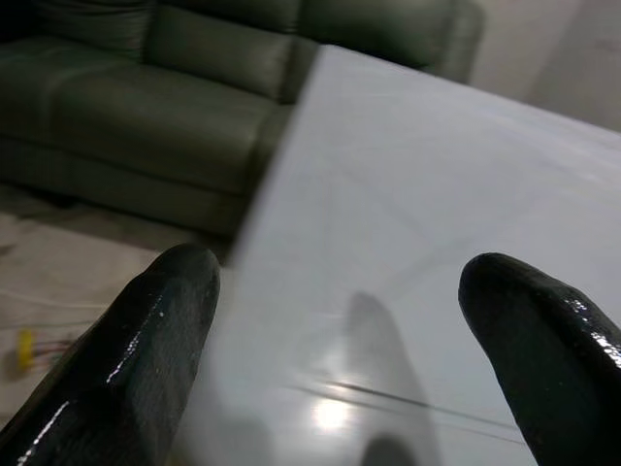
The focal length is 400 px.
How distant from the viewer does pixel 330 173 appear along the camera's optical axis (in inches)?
10.07

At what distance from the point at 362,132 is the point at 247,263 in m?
0.23

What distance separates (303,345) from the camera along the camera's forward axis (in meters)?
0.13

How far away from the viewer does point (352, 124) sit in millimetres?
365

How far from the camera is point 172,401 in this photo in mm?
72

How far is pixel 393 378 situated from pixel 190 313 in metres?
0.08

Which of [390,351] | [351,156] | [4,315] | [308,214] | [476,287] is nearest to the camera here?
[476,287]

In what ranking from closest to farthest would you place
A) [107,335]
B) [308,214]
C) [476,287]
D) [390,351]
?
[107,335]
[476,287]
[390,351]
[308,214]

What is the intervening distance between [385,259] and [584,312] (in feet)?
0.40

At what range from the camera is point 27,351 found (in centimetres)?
78.6

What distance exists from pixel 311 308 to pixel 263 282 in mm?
21

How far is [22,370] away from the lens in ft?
2.69

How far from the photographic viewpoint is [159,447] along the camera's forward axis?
0.07 meters

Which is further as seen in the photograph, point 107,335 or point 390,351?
point 390,351

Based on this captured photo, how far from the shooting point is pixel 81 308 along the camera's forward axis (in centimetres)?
95.3

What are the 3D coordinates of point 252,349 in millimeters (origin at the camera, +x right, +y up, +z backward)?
(-19, -36, -121)

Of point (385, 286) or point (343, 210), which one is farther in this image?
point (343, 210)

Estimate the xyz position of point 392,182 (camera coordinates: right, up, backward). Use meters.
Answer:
(0.054, 0.034, -0.272)

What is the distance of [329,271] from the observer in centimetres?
16.7

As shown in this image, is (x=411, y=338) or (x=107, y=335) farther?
(x=411, y=338)

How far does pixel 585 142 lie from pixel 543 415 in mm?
732

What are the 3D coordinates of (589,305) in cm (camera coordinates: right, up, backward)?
(5.0, -1.3, -7.0)

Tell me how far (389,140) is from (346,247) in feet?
0.65
